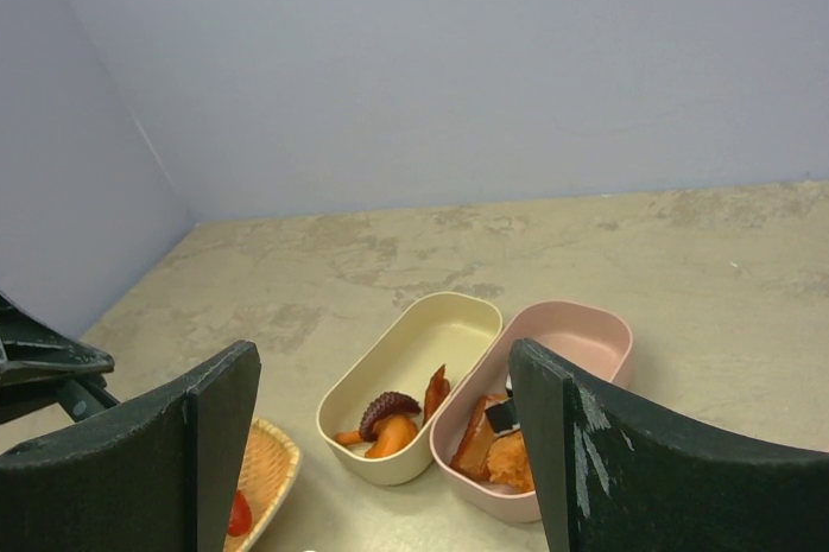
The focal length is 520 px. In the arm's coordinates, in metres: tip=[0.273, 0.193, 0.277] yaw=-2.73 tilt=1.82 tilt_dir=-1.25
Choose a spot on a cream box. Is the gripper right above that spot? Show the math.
Cream box: pixel (449, 331)
Going straight down, the gripper lands: below the picture
Offset right in the picture: about -0.009 m
Offset up in the picture: about 0.300 m
Picture right, in the arm's axes = (cos(yaw), sin(yaw)) = (cos(-2.73), sin(-2.73)) = (-0.916, -0.400)
Picture up, in the arm's axes = (-sin(yaw), cos(yaw)) = (0.400, -0.916)
Move = offset right * picture right + offset up * picture up = -0.009 * (-0.916, -0.400) + 0.300 * (0.400, -0.916) = (0.128, -0.271) m
New position = tip + move = (0.273, 0.193) + (0.128, -0.271) = (0.401, -0.078) m
Distance to move = sqrt(0.128^2 + (-0.271)^2) = 0.300 m
Lined up (within 0.02 m)? 0.300 >= 0.02, so no
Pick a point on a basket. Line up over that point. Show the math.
Basket: pixel (271, 458)
Going straight down, the gripper lands: below the picture
Offset right in the picture: about -0.166 m
Offset up in the picture: about 0.166 m
Picture right, in the arm's axes = (cos(yaw), sin(yaw)) = (cos(-2.73), sin(-2.73)) = (-0.916, -0.400)
Picture up, in the arm's axes = (-sin(yaw), cos(yaw)) = (0.400, -0.916)
Move = offset right * picture right + offset up * picture up = -0.166 * (-0.916, -0.400) + 0.166 * (0.400, -0.916) = (0.218, -0.086) m
New position = tip + move = (0.273, 0.193) + (0.218, -0.086) = (0.491, 0.107) m
Distance to move = sqrt(0.218^2 + (-0.086)^2) = 0.234 m
Lined up before the move (within 0.02 m)? 0.234 >= 0.02, so no
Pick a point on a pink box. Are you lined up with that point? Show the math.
Pink box: pixel (590, 327)
Going straight down, the gripper lands: below the picture
Offset right in the picture: about 0.114 m
Offset up in the picture: about 0.244 m
Picture right, in the arm's axes = (cos(yaw), sin(yaw)) = (cos(-2.73), sin(-2.73)) = (-0.916, -0.400)
Picture up, in the arm's axes = (-sin(yaw), cos(yaw)) = (0.400, -0.916)
Move = offset right * picture right + offset up * picture up = 0.114 * (-0.916, -0.400) + 0.244 * (0.400, -0.916) = (-0.007, -0.269) m
New position = tip + move = (0.273, 0.193) + (-0.007, -0.269) = (0.266, -0.076) m
Distance to move = sqrt((-0.007)^2 + (-0.269)^2) = 0.269 m
Lined up (within 0.02 m)? 0.269 >= 0.02, so no
